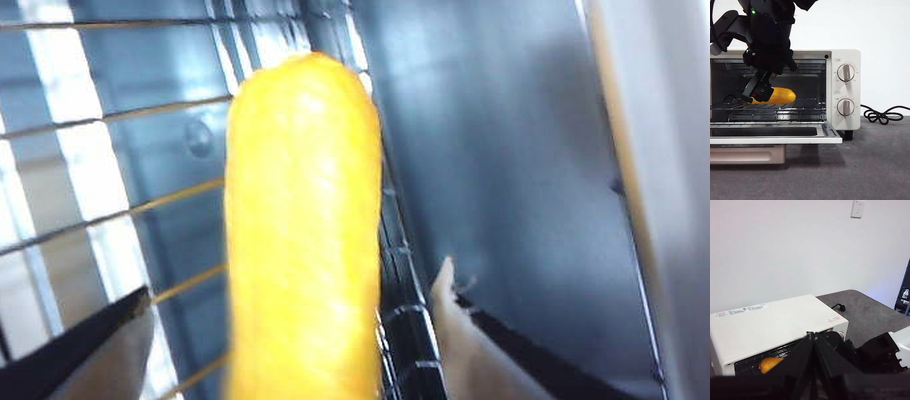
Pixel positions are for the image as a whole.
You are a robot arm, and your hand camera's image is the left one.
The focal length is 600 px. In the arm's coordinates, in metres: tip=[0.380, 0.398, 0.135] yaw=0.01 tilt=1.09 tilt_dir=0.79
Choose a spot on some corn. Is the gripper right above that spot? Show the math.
Corn: at (301, 283)
Where the gripper would land: (298, 302)
Gap right in the picture: about -0.015 m
Gap up in the picture: about 0.001 m
Picture right, in the arm's axes = (cos(yaw), sin(yaw)) = (cos(0.01), sin(0.01)) = (1.000, 0.010)
Picture up, in the arm's axes = (-sin(yaw), cos(yaw)) = (-0.010, 1.000)
Move = gap right * picture right + gap up * picture up = -0.015 * (1.000, 0.010) + 0.001 * (-0.010, 1.000) = (-0.015, 0.001) m
New position = tip + move = (0.380, 0.398) + (-0.015, 0.001) = (0.365, 0.399) m
Distance to move = sqrt((-0.015)^2 + 0.001^2) = 0.015 m
Lined up (within 0.02 m)? 0.015 < 0.02, so yes
